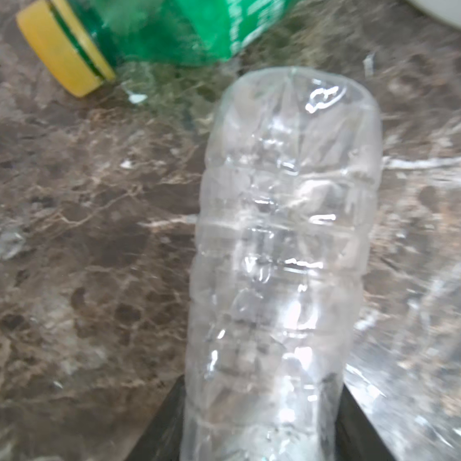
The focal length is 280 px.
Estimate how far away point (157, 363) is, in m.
0.12
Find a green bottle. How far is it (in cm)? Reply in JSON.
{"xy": [89, 28], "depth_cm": 10.0}
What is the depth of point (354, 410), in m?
0.08
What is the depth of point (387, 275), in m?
0.15
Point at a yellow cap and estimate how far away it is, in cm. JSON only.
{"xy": [45, 35], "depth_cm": 9.8}
